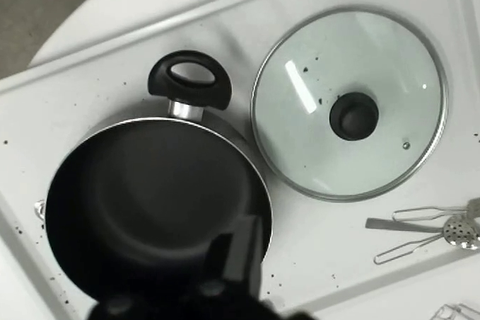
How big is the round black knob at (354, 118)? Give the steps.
Actual span ≈ 5.9 cm
Edges: (354, 92), (354, 140)
Span in the image = 140 - 92 = 48 px
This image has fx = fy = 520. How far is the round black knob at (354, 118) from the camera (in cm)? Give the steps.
Distance = focal length × actual span / span in the image = 520 × 5.9 / 48 = 63.9 cm
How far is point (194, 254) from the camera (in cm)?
69.9
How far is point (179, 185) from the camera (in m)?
0.669
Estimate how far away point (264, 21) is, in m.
0.602
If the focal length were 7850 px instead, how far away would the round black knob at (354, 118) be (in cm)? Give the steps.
Distance = focal length × actual span / span in the image = 7850 × 5.9 / 48 = 964.9 cm
